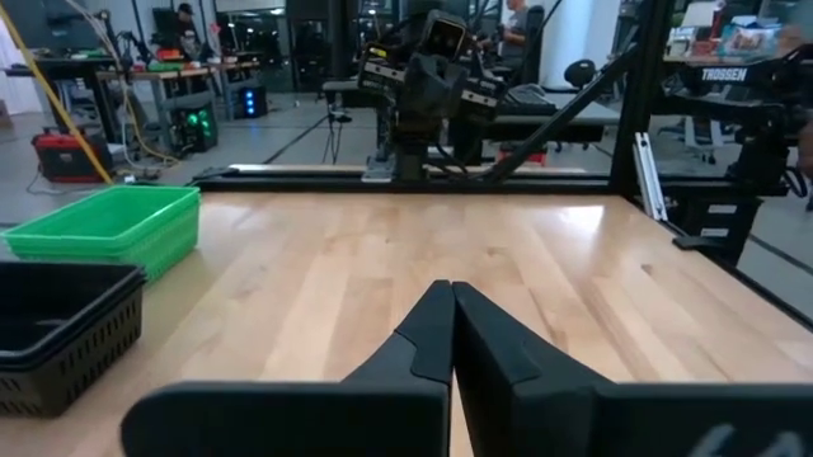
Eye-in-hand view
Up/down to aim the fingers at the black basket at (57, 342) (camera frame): down
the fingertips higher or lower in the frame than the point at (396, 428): higher
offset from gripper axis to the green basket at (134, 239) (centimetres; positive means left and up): (27.4, -8.4)
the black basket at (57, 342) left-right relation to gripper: left
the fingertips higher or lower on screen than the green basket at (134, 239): lower
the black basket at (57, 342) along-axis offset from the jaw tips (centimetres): 12.2
